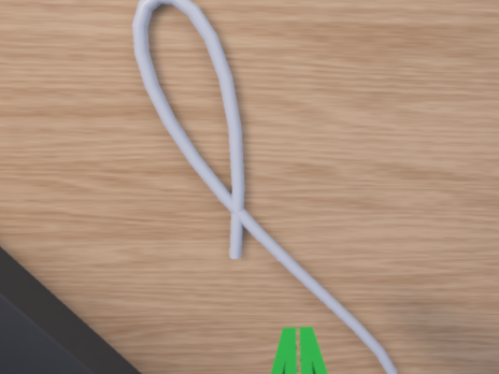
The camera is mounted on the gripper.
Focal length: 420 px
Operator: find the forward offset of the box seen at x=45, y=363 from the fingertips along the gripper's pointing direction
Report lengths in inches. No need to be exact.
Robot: ~2 in
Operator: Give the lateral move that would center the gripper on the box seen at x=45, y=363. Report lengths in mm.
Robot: left 123 mm
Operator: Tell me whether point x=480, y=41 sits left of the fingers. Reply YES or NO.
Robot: NO
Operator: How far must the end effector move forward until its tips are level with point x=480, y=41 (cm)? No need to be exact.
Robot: ~7 cm
